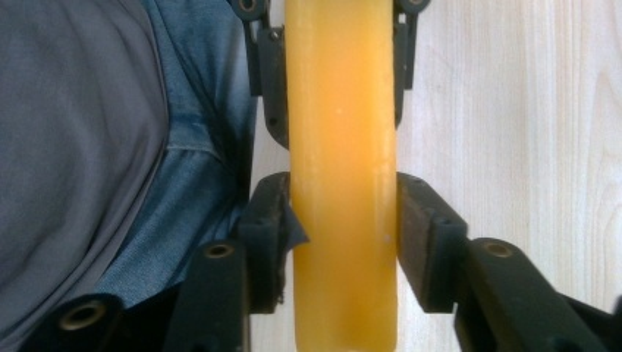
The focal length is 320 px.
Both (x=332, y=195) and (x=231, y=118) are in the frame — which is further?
(x=231, y=118)

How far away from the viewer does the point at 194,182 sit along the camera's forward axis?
26.2 centimetres

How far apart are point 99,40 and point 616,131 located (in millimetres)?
365

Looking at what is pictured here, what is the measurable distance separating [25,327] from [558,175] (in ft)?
1.18

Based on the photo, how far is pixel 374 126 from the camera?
0.08 metres

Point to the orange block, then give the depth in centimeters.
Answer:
(342, 182), 7.7 centimeters

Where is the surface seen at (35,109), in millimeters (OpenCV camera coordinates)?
(-161, -39, 186)

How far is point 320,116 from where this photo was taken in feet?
0.25

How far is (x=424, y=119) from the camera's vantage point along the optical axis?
0.22m

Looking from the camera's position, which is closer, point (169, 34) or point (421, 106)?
point (421, 106)

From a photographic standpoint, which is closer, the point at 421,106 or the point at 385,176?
the point at 385,176

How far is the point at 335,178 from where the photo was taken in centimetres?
7.7

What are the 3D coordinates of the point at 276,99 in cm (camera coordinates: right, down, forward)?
(-1.1, -2.5, 10.4)

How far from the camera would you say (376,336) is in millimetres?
80

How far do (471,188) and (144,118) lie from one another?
239mm

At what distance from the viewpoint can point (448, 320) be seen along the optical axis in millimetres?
208

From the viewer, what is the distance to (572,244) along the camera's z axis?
0.686ft

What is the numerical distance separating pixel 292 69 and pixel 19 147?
0.19 metres
